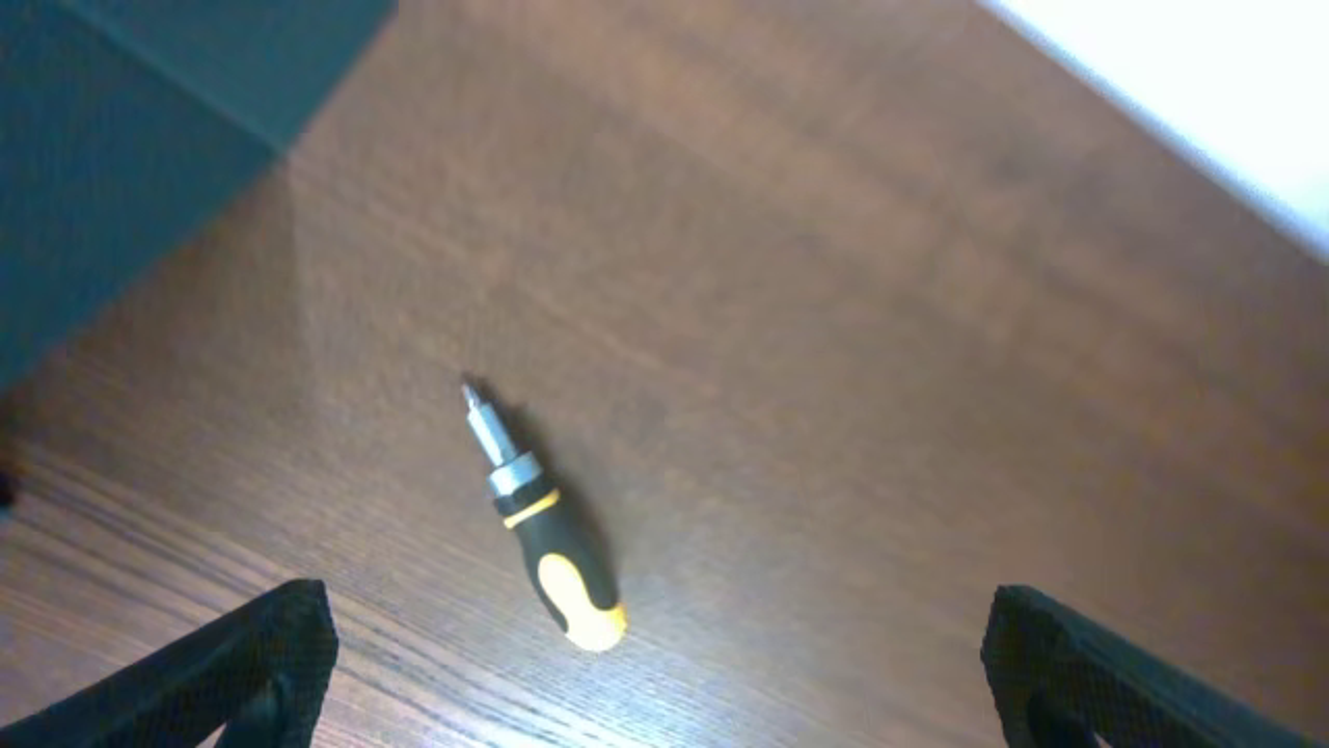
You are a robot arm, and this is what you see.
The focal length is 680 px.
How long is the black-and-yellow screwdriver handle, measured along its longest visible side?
About 7.4 centimetres.
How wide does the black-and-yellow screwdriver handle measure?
About 2.8 centimetres.
